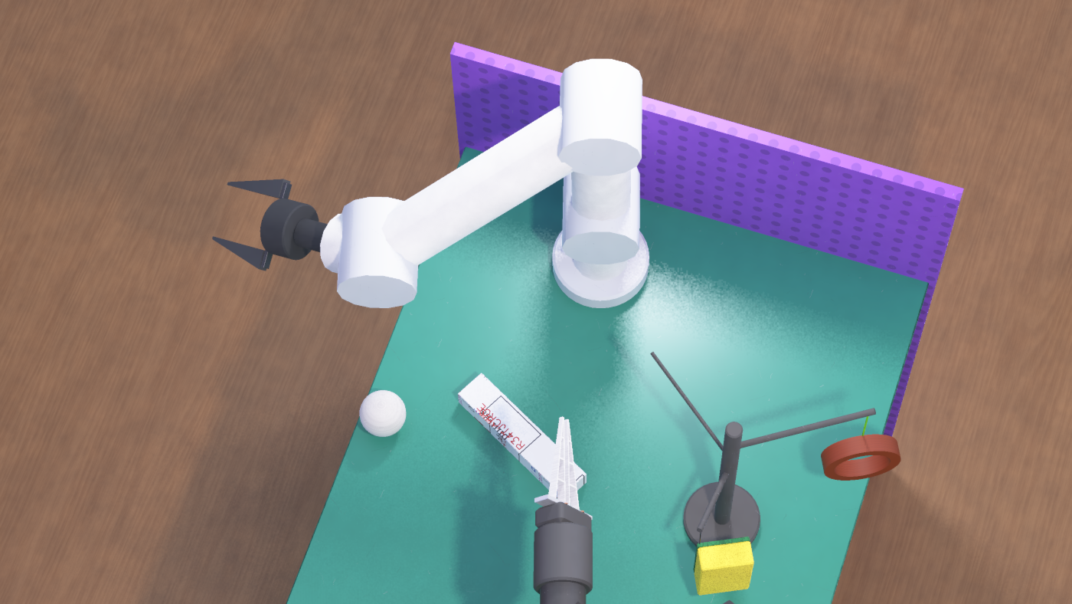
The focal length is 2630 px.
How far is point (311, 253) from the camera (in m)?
4.79
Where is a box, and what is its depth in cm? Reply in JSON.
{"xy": [513, 429], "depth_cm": 375.3}
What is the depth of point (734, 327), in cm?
385.0
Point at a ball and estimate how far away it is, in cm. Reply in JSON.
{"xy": [382, 413], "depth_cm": 373.4}
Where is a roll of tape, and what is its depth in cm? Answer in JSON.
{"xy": [860, 447], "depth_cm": 347.8}
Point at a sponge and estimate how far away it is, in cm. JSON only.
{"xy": [723, 566], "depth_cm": 351.8}
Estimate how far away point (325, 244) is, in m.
3.60
